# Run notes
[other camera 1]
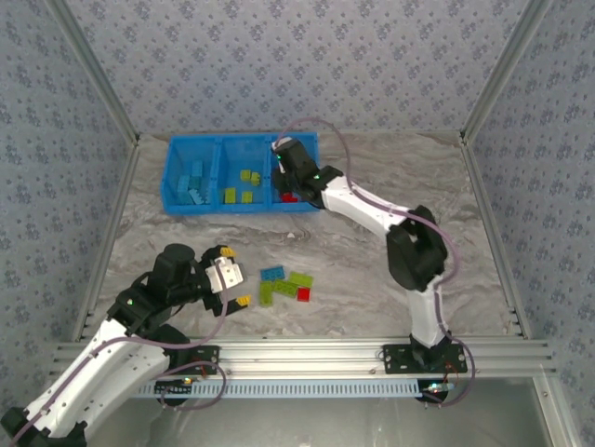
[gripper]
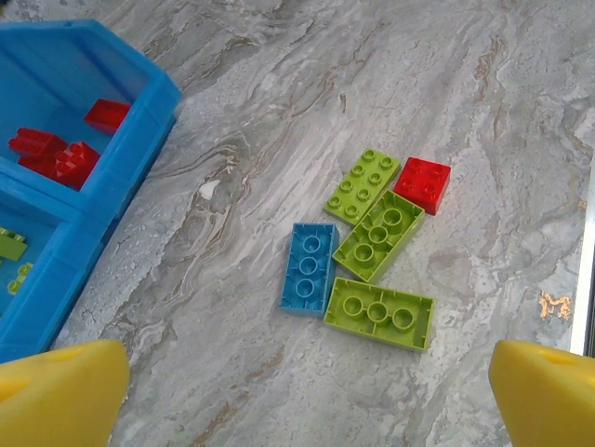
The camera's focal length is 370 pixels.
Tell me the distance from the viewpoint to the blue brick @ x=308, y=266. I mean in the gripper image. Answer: 26.1 centimeters
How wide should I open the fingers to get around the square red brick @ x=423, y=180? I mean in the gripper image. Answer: 3.3 centimeters
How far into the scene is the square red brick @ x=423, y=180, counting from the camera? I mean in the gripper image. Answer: 26.1 centimeters
